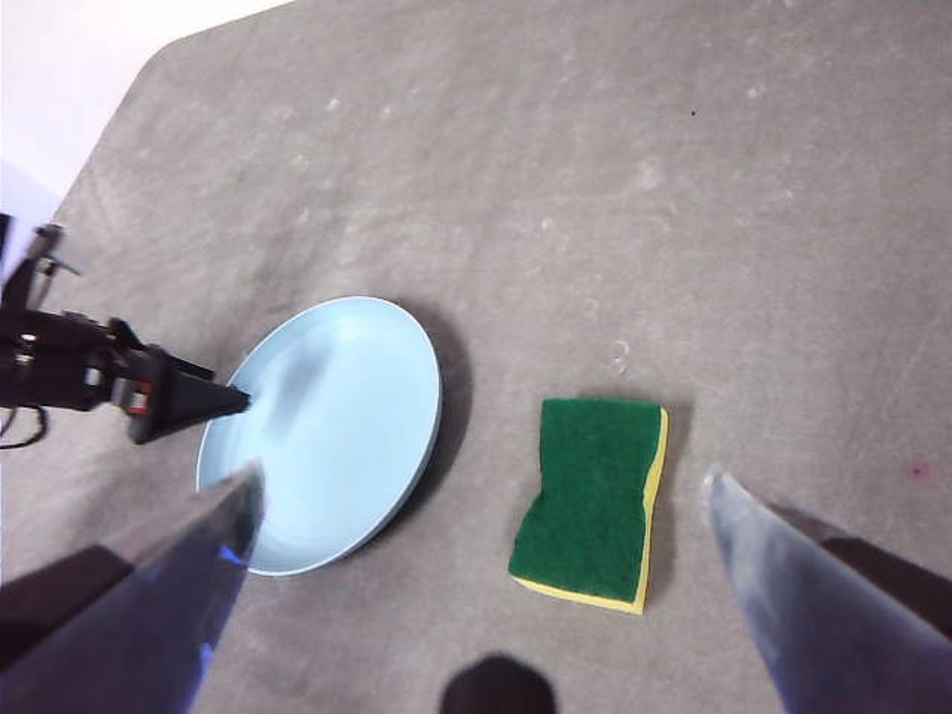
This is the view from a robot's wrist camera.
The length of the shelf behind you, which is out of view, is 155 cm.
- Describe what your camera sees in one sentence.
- A light blue oval dish and a green and yellow sponge rest on a grey-brown cloth-like surface, with a black gripper reaching in from the left and blurry gripper fingers at the bottom corners.
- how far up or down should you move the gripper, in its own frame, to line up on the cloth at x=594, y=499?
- Jog 117 mm down.
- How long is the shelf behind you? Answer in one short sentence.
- The shelf is 155 cm long.
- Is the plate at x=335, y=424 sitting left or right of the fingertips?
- Left, judging by the image.
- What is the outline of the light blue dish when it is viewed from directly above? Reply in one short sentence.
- It looks oval.
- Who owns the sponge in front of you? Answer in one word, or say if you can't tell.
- Unknown
